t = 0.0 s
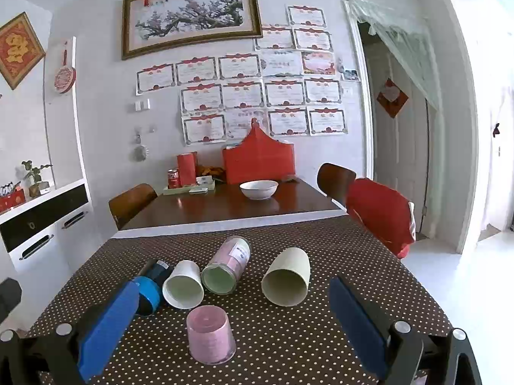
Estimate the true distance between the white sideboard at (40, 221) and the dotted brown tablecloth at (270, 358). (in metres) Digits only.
1.414
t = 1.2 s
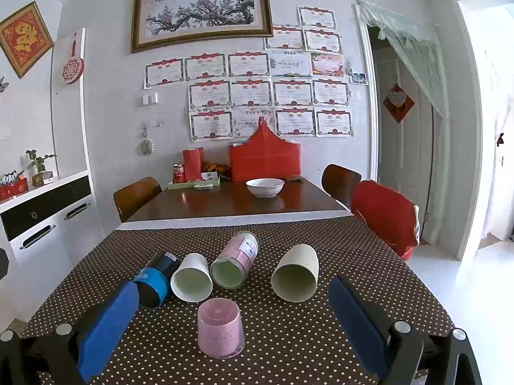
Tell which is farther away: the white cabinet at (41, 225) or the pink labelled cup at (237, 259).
white cabinet
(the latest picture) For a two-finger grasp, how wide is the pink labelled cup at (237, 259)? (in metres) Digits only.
0.066
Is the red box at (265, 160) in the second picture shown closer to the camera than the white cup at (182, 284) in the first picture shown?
No
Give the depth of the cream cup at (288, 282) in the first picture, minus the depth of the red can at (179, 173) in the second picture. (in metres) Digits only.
-0.964
